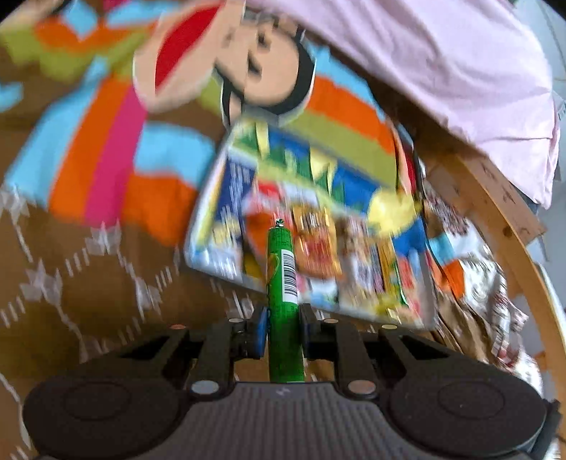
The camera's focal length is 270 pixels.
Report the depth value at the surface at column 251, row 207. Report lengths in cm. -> 29.5
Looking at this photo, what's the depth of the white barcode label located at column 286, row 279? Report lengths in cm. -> 15.2
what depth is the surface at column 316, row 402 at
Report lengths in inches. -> 2.0
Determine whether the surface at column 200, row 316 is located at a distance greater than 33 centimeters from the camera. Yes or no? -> no
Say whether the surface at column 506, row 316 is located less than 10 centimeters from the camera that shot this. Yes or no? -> no
